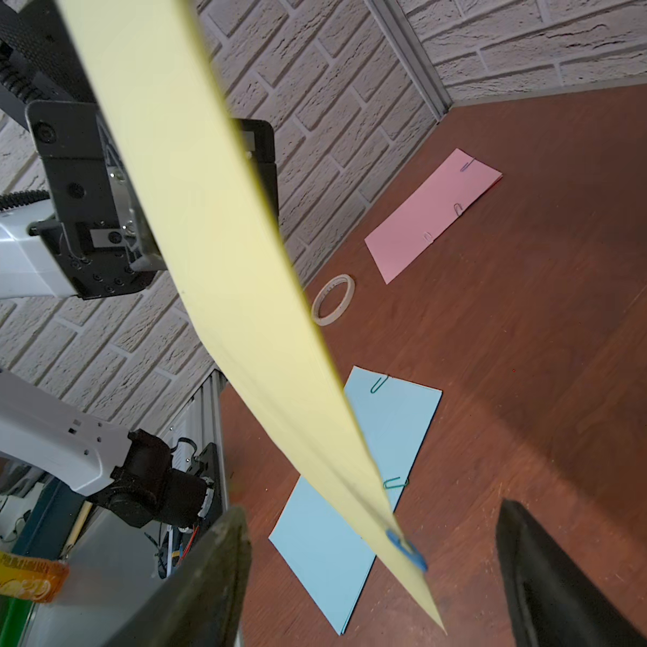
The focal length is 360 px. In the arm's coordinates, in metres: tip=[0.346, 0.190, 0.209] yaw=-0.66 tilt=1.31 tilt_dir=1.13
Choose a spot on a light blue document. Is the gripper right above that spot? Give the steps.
Light blue document: pixel (328, 556)
Spot straight below the gripper: (591, 619)
Gap right in the image: about -0.217 m
Gap up in the image: about 0.058 m
Image right, in the arm's axes = (cos(yaw), sin(yaw)) = (cos(-0.66), sin(-0.66)) = (0.790, -0.613)
Image up, in the arm's axes = (-sin(yaw), cos(yaw)) = (0.613, 0.790)
Move = gap right * image right + gap up * image up = -0.217 * (0.790, -0.613) + 0.058 * (0.613, 0.790) = (-0.136, 0.179) m
Target = tip + move = (0.346, 0.190) + (-0.136, 0.179) = (0.210, 0.369) m
Distance to move = sqrt((-0.136)^2 + 0.179^2) = 0.225 m
Lined up (within 0.02 m)? 0.225 >= 0.02, so no
